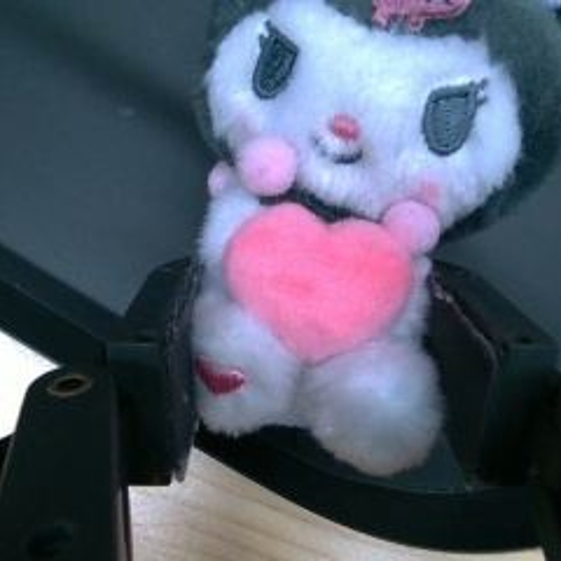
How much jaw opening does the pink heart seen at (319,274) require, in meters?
0.025 m

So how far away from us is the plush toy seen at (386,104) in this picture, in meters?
0.071 m

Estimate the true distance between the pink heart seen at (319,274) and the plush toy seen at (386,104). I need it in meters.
0.026 m

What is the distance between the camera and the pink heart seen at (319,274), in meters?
0.072 m

